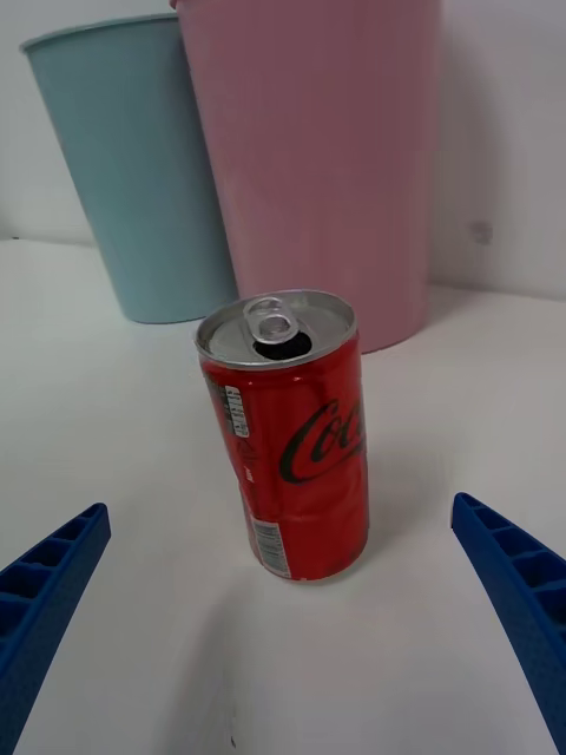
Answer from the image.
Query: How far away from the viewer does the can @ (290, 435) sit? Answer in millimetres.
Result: Its depth is about 143mm.
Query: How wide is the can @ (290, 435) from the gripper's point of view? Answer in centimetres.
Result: About 4.8cm across.
